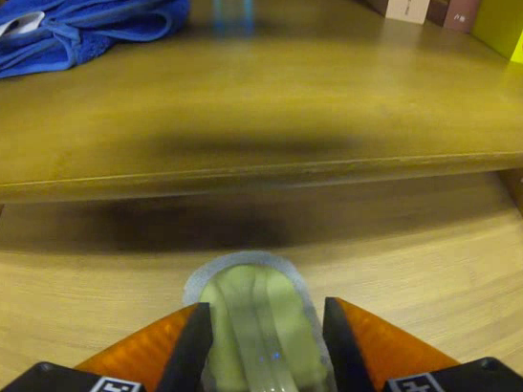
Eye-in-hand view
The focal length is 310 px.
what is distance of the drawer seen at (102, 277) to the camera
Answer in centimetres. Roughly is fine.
Around 20 cm

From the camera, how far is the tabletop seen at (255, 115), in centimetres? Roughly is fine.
Around 12 cm

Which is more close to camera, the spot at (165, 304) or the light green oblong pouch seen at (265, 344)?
The light green oblong pouch seen at (265, 344)

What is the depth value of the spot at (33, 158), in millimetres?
Around 107 mm

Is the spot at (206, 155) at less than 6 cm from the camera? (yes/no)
No

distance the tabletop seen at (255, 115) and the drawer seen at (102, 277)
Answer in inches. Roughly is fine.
Around 7 in

